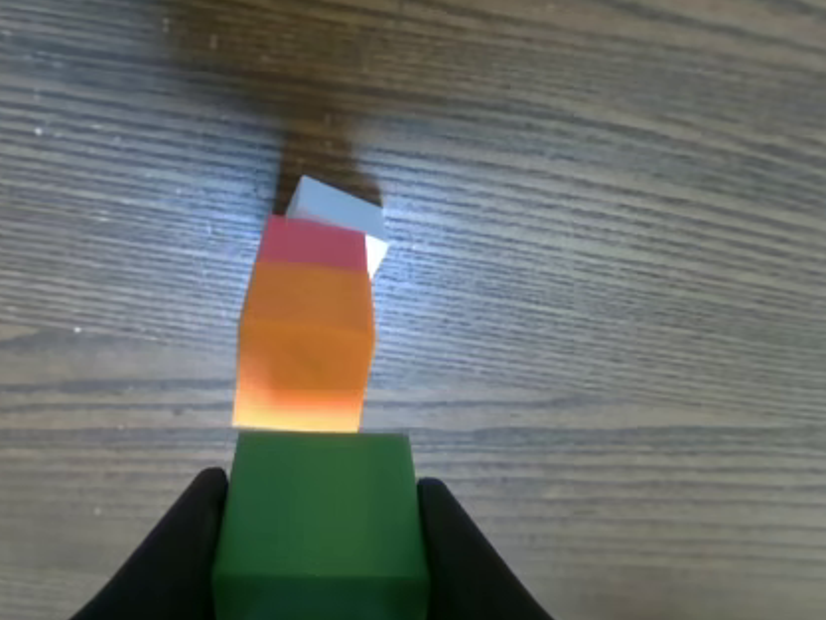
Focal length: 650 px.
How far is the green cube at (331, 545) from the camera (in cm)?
8.4
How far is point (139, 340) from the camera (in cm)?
21.6
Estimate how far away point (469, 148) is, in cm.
18.2
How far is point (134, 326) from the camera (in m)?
0.21
